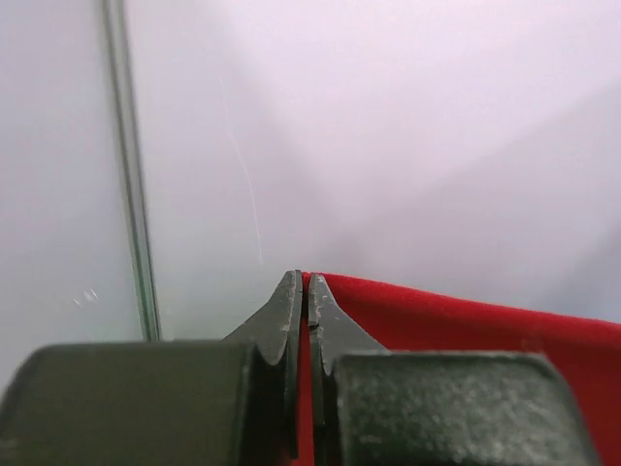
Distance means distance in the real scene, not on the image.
straight-line distance the spot at pixel (524, 86) to the spot at pixel (300, 97)	370 mm.
straight-line distance the spot at pixel (471, 69) to the spot at pixel (277, 279)	519 mm.
straight-line distance the spot at pixel (593, 40) to the spot at pixel (159, 21)	672 mm.
the spot at pixel (524, 86) vs the spot at pixel (277, 279) closest	The spot at pixel (524, 86).
sensor-to-spot at pixel (352, 70) distance	604 mm.
estimated depth of the spot at pixel (471, 69)	604 mm.
